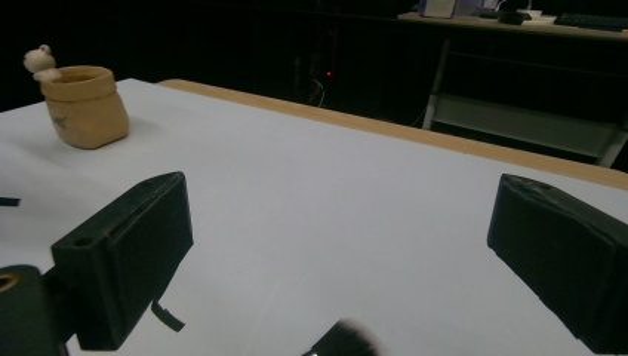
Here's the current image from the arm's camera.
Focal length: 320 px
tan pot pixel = <83, 104>
